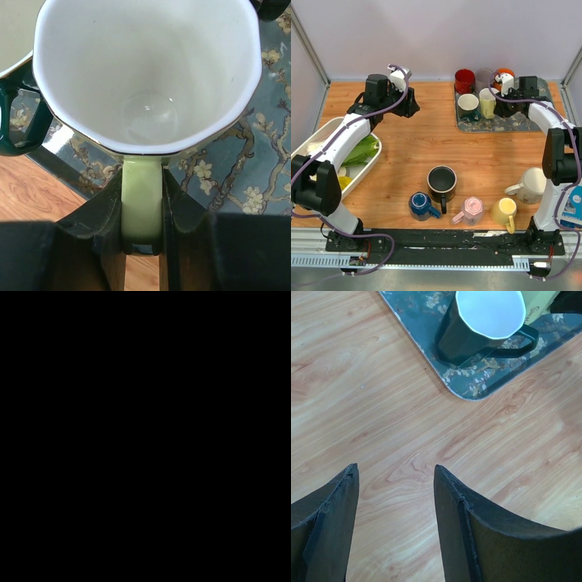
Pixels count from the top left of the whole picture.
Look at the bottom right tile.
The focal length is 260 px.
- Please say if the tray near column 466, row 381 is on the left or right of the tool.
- I'm going with right.
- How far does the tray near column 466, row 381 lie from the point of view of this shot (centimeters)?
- About 39.0 cm.
